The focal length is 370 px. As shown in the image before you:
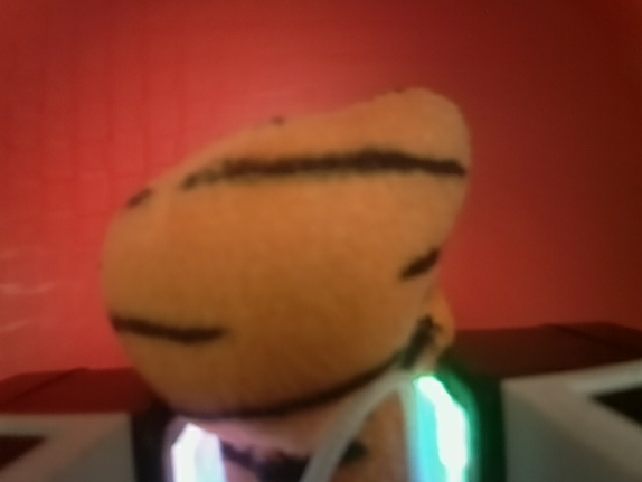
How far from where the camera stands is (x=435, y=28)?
0.339 feet

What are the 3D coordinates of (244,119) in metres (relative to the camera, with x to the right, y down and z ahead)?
(-0.021, -0.033, 0.100)

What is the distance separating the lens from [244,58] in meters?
0.100

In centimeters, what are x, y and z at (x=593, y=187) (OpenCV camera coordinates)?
(7.9, -1.6, 10.4)

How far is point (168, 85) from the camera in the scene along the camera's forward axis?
98 mm

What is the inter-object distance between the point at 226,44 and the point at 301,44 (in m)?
0.020

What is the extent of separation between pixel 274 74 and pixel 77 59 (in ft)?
0.180

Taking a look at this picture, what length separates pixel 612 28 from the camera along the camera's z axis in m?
0.102

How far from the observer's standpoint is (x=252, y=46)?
0.100 metres

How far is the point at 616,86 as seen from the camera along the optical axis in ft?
0.340

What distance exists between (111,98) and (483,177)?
10.4cm

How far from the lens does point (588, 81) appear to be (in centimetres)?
10.4

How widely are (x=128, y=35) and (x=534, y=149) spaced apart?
0.118m

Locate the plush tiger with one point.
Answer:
(289, 273)

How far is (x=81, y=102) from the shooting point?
3.80 inches
